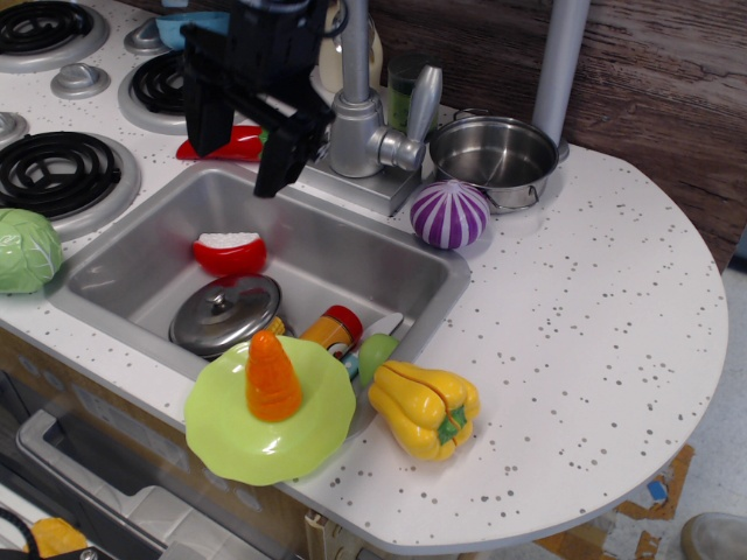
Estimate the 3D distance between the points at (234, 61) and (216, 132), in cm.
6.5
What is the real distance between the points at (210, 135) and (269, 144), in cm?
5.9
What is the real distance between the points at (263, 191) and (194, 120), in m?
0.055
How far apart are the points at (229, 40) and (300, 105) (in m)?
0.048
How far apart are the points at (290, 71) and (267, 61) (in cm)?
2.3
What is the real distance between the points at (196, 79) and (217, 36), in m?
0.027
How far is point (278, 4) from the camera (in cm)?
33.1
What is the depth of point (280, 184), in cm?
40.8
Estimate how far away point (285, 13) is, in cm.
33.2
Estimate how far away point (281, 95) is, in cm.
36.3
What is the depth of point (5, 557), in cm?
26.1
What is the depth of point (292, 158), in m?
0.380
